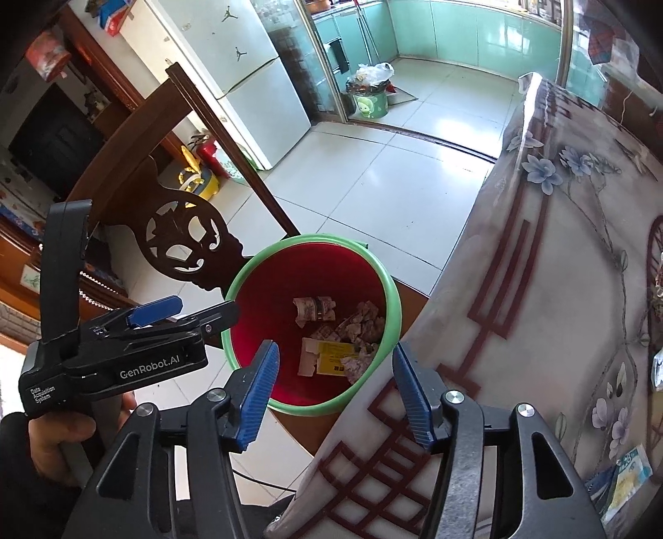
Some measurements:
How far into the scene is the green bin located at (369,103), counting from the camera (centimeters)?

134.6 centimeters.

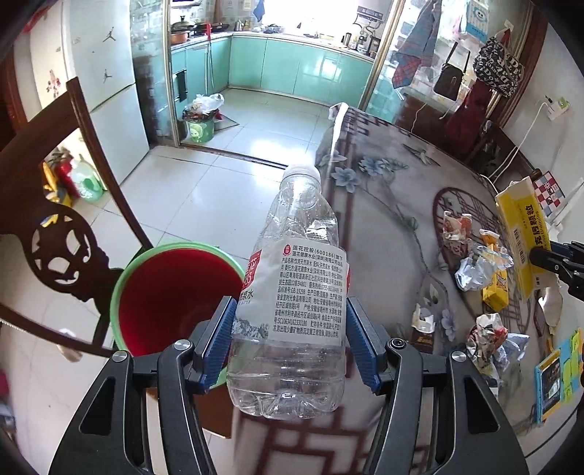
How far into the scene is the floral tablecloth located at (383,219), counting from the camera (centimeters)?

35.3 centimeters.

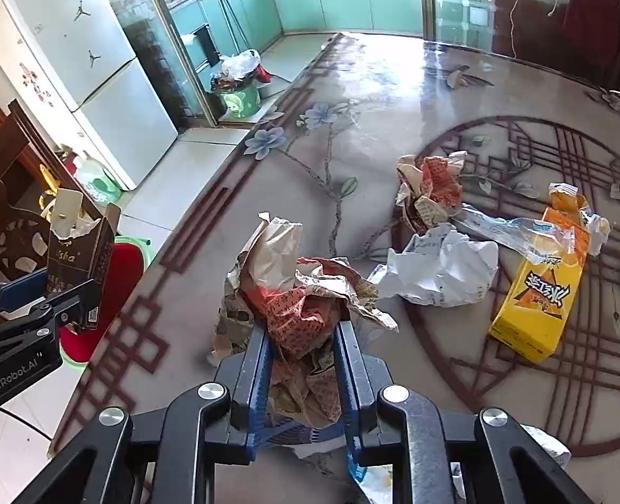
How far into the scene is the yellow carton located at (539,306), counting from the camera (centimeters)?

21.3 centimeters.

